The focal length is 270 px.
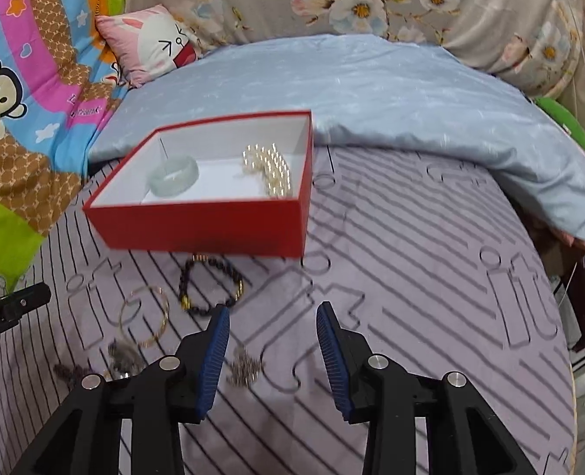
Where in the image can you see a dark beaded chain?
(68, 373)

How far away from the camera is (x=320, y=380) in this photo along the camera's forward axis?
166mm

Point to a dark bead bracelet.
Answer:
(184, 281)

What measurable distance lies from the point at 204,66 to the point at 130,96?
0.27 meters

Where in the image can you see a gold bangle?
[165,315]

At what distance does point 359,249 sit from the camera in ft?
0.78

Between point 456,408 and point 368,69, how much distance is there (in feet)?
2.38

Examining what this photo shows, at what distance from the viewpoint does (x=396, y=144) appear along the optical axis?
0.34 m

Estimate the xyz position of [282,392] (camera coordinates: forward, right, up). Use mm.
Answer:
(162, -5, -105)

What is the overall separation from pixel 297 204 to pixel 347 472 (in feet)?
0.61

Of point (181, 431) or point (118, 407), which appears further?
point (181, 431)

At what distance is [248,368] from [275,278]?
78 millimetres

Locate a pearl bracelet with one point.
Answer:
(269,168)

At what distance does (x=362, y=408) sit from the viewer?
0.06 m

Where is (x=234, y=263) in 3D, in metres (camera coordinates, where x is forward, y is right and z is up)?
(0.238, -0.051, -0.023)

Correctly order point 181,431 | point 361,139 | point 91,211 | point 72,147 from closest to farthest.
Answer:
point 181,431 → point 91,211 → point 361,139 → point 72,147

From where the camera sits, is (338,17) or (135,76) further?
(338,17)

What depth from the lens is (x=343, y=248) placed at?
0.24 m

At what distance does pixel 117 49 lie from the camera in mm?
619

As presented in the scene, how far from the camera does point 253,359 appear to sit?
17.9cm

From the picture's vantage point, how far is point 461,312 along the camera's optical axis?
18.4 cm

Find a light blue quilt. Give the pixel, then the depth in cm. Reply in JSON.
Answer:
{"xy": [381, 87], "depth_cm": 46.7}

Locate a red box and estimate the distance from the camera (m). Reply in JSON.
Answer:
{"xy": [202, 225], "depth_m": 0.217}
